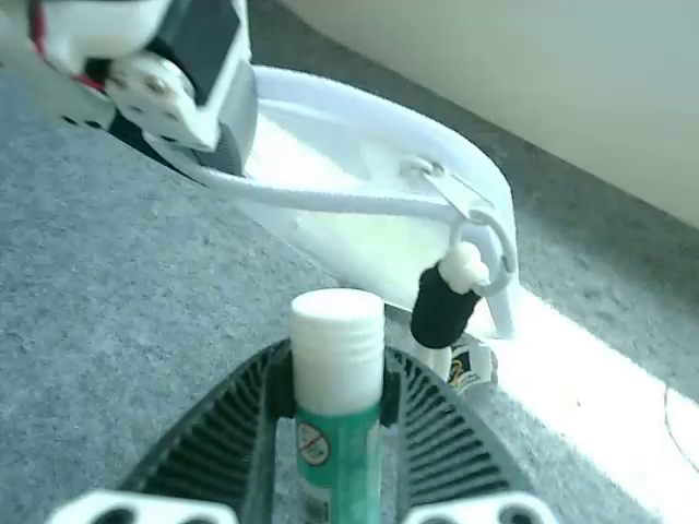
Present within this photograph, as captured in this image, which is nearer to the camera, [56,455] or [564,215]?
[56,455]

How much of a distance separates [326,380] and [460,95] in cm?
48.0

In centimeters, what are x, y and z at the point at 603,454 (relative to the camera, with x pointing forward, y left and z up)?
(28.7, -14.0, -11.2)

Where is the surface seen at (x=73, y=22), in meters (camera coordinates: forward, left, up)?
(0.115, 0.067, 0.056)

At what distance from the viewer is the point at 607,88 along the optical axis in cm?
41.9

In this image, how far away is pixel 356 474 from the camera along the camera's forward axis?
0.379 feet

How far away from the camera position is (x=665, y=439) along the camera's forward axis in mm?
296

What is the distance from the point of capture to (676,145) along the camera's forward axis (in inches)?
15.93

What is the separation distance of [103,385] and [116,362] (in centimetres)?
1.6

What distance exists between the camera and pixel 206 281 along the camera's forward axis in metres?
0.35

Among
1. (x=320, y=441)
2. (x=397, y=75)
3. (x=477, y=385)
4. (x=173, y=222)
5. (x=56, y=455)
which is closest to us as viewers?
(x=320, y=441)

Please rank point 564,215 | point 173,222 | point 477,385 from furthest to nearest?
point 564,215
point 173,222
point 477,385

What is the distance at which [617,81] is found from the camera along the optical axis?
0.41 m

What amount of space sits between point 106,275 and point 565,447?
0.32 m

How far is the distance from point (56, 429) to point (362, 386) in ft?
0.81

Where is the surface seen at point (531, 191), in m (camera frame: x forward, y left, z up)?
(0.448, -0.154, 0.064)

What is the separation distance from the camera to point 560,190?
452mm

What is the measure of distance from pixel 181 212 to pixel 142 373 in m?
0.15

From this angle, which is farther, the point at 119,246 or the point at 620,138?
the point at 620,138

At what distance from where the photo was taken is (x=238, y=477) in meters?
0.08

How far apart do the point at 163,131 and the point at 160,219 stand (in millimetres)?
266

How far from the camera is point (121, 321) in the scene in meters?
0.33
